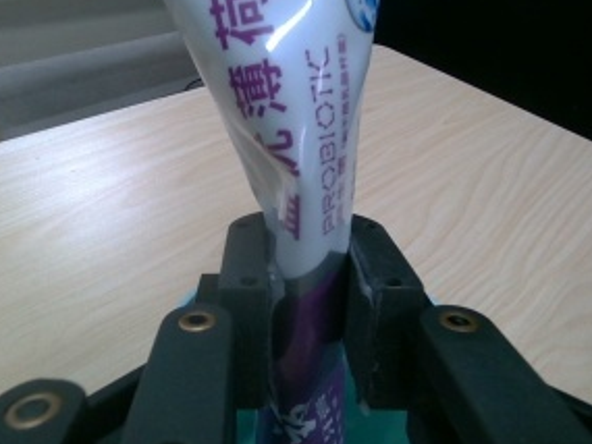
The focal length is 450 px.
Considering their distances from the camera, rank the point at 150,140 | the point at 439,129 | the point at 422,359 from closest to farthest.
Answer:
the point at 422,359, the point at 150,140, the point at 439,129

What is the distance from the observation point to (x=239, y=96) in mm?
71

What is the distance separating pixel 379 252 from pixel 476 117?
0.417 metres

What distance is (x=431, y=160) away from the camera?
1.264ft

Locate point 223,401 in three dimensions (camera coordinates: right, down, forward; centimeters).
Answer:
(-0.9, 2.2, 5.5)

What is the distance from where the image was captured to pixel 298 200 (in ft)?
0.261

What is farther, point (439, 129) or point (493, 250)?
point (439, 129)

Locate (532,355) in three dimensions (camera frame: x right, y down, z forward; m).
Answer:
(0.126, 0.072, 0.251)

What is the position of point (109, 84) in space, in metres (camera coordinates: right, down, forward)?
(-0.711, -0.525, 1.658)

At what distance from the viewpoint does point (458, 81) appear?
51.7 cm

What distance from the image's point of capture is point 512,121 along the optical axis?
464 millimetres

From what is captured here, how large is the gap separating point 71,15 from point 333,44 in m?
1.500

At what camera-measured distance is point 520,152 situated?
41.9 centimetres

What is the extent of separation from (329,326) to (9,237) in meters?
0.232

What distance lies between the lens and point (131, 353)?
0.688 feet

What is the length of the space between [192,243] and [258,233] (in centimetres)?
18.2

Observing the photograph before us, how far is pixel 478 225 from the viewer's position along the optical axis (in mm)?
330

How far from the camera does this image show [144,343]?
21.5 centimetres

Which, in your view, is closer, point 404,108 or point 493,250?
point 493,250

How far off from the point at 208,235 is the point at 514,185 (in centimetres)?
25.2

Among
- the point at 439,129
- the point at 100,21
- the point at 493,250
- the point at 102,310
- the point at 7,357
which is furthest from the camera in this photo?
the point at 100,21

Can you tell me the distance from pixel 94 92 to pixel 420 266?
1.633m

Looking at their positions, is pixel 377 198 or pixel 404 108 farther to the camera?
pixel 404 108
